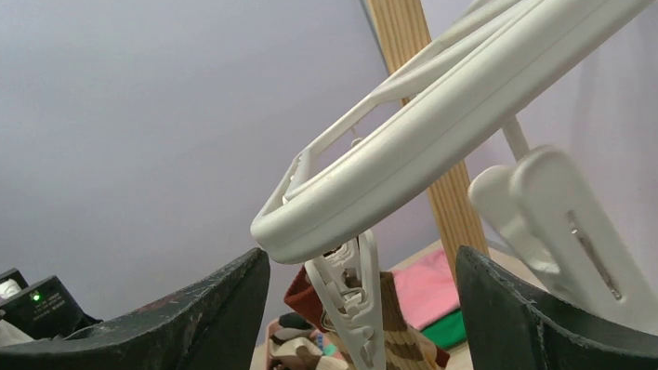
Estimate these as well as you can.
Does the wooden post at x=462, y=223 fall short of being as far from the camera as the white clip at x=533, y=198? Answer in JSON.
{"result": "no"}
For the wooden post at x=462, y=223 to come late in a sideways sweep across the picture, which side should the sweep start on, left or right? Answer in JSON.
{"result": "left"}
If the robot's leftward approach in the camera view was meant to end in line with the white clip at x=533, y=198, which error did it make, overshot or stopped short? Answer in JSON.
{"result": "overshot"}
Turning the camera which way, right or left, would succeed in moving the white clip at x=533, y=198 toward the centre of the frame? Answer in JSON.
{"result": "right"}
